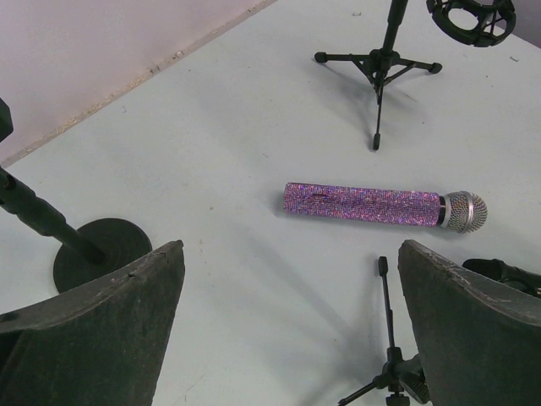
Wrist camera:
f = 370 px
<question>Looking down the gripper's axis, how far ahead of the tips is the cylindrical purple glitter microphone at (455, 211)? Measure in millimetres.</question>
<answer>178 mm or so.</answer>
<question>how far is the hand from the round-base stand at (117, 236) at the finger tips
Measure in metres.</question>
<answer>It's 0.350 m.</answer>
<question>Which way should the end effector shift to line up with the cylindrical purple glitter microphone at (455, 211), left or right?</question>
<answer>Right, no doubt.</answer>
